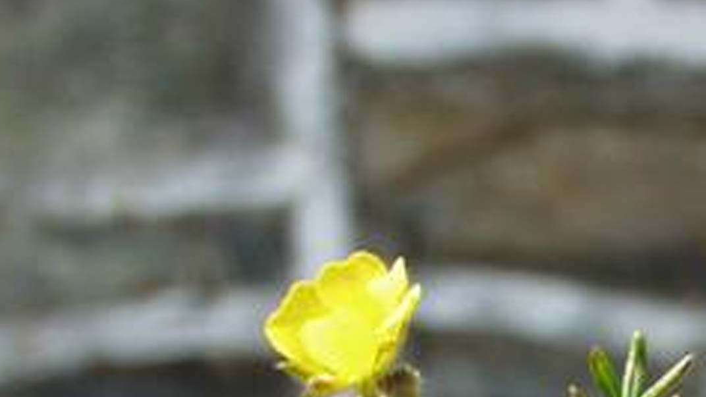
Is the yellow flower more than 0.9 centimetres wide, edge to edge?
yes
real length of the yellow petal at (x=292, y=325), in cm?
1.2
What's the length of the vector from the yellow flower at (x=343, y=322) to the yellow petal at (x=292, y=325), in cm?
0.7
